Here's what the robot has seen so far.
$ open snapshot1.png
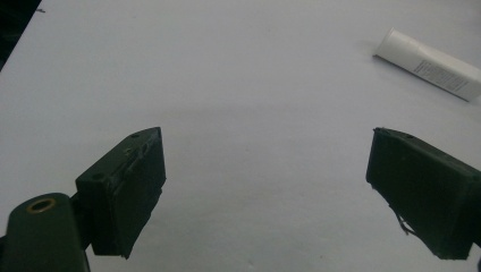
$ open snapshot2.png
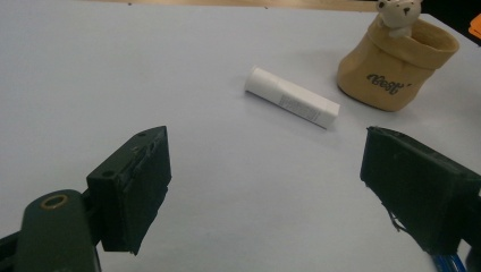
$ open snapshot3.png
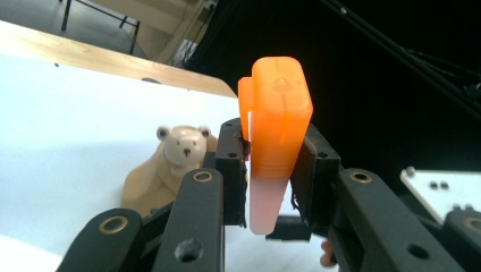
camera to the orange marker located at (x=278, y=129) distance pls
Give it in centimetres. 8.0 cm
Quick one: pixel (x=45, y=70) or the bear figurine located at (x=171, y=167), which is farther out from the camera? Pixel (x=45, y=70)
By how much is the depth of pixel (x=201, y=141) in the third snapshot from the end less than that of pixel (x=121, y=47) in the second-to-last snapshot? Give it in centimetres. 10.3 cm
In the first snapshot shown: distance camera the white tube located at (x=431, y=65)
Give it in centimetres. 20.6 cm
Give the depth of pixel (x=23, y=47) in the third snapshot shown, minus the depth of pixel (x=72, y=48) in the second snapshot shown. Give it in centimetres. 5.6 cm
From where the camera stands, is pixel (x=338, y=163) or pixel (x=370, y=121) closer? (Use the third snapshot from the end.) Pixel (x=338, y=163)
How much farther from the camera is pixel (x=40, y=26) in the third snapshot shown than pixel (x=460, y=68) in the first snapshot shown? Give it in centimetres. 122.0 cm
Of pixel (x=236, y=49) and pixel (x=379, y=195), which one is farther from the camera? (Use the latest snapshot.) Pixel (x=236, y=49)
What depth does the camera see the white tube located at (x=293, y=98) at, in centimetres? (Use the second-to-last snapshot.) 22.6 cm
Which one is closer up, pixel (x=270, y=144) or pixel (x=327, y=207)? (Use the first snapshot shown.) Pixel (x=327, y=207)
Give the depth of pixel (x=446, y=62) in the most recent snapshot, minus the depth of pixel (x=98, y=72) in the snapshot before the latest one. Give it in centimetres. 69.8 cm
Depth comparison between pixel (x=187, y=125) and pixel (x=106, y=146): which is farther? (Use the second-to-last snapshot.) Pixel (x=187, y=125)
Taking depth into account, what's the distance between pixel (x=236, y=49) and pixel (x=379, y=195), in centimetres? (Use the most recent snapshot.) 138.1 cm
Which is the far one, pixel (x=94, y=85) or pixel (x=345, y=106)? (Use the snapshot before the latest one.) Pixel (x=345, y=106)
